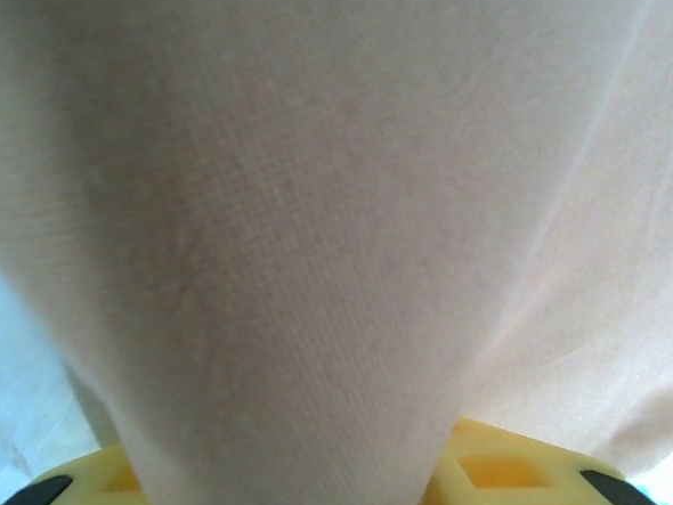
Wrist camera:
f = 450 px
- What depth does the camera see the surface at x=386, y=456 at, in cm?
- roughly 6.2 cm
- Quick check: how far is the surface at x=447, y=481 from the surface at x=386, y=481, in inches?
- roughly 0.3 in
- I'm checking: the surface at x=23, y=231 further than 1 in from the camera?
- yes
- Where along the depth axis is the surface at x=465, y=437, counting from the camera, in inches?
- roughly 2.9 in
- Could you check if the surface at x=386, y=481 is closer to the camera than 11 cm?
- yes
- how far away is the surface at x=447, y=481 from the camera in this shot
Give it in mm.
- roughly 61 mm
